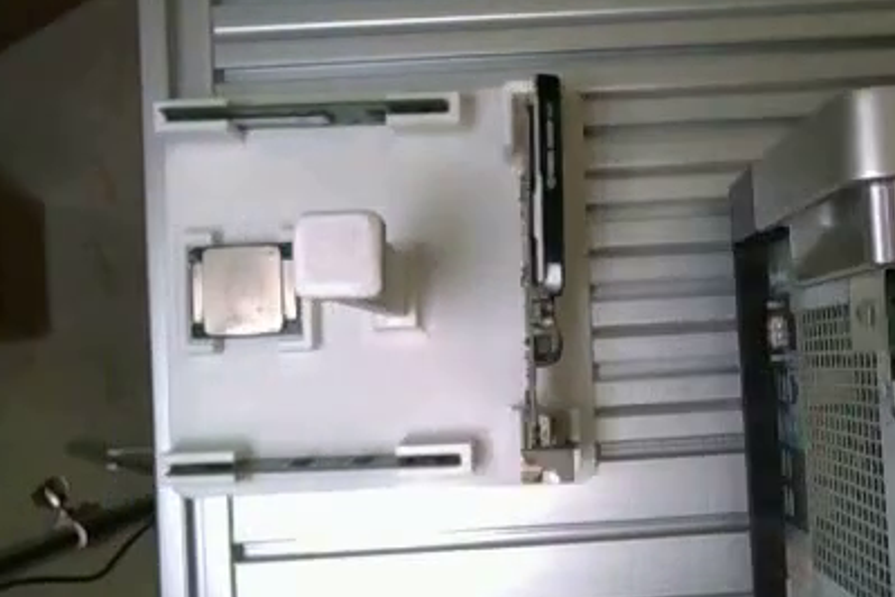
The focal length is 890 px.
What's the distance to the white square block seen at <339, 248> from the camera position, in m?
The depth is 0.289 m.
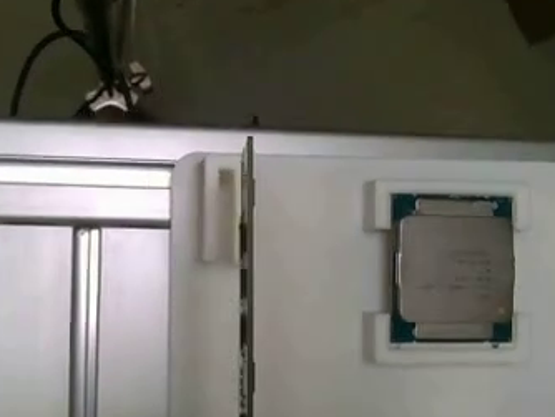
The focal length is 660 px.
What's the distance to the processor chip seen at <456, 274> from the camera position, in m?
The depth is 0.226 m.
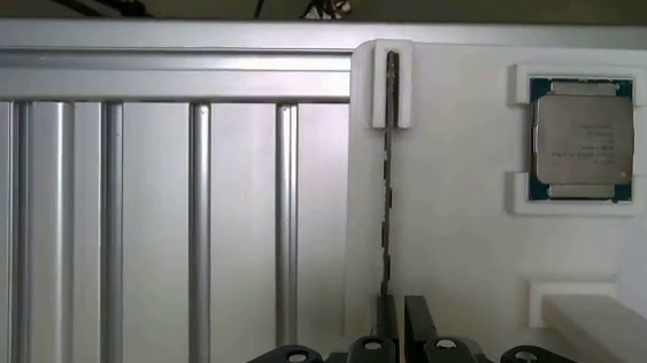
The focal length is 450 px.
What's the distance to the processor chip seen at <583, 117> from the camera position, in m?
The depth is 0.189 m.
